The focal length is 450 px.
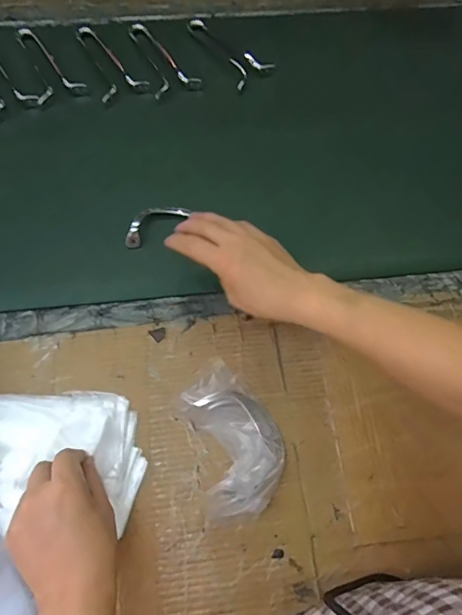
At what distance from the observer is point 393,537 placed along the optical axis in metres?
0.441

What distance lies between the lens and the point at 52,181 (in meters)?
0.632

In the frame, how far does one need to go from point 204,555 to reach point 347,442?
183mm

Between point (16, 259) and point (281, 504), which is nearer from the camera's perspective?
point (281, 504)

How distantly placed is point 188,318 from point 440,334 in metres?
0.270

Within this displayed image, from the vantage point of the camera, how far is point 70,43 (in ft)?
2.240

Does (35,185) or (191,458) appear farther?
(35,185)

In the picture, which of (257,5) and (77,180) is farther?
(257,5)

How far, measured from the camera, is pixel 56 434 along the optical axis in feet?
1.410

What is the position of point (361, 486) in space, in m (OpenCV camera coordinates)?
(0.134, 0.183, 0.459)

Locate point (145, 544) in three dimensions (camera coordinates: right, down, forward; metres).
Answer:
(-0.082, 0.227, 0.428)

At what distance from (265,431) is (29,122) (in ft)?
1.748

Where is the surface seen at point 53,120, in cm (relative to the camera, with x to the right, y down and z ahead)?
(-25.4, -26.7, 64.0)

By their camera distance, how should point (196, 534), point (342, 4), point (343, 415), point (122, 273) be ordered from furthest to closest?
point (342, 4), point (122, 273), point (343, 415), point (196, 534)

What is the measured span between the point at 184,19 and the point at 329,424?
0.665m

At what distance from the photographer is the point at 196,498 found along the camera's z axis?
444mm

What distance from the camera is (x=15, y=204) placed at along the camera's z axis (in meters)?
0.611

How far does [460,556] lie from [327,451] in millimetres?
153

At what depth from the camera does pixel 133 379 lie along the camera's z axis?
492 mm

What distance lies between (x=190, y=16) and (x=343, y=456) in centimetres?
70.8

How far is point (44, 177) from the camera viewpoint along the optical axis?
0.629m

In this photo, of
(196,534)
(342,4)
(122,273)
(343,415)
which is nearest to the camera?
(196,534)

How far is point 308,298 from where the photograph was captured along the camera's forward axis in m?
0.406
